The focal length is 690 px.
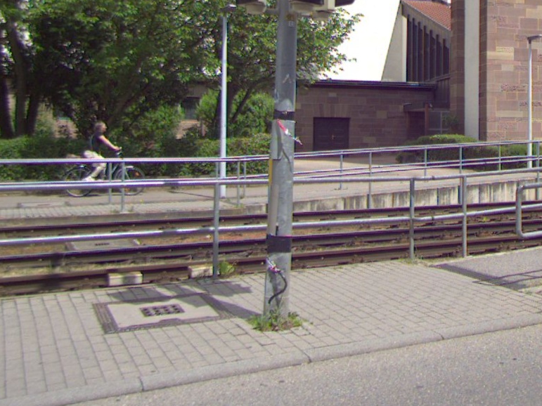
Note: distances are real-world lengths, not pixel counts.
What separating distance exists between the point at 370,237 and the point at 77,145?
8519 millimetres

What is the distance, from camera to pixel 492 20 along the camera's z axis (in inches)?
1013

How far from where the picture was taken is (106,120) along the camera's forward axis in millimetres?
18655

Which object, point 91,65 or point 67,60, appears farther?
point 67,60

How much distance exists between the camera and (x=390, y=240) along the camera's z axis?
8862 mm

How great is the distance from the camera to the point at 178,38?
1804 centimetres

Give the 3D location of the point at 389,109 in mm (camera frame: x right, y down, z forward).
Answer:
(6607, -4940, 38006)

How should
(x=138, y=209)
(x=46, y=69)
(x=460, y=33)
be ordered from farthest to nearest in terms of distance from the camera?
(x=460, y=33) > (x=46, y=69) > (x=138, y=209)

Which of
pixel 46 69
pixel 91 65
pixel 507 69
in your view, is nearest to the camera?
pixel 91 65

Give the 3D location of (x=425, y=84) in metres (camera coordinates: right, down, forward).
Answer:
(8.71, -6.40, 38.21)

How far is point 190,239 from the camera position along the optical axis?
31.6 feet

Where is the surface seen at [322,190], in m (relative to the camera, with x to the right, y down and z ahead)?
(1.14, -0.27, 15.36)

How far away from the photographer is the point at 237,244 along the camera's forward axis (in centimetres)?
967

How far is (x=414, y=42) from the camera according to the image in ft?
133

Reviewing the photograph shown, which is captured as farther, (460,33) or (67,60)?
(460,33)

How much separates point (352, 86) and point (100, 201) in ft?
82.5

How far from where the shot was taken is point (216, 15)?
17973 mm

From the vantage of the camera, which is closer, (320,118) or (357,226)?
(357,226)

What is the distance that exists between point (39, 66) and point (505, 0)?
55.5 feet

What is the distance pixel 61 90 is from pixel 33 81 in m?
0.73

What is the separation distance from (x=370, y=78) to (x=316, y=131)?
13.4 feet

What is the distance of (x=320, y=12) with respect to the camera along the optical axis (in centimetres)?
518

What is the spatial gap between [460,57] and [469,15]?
1911mm
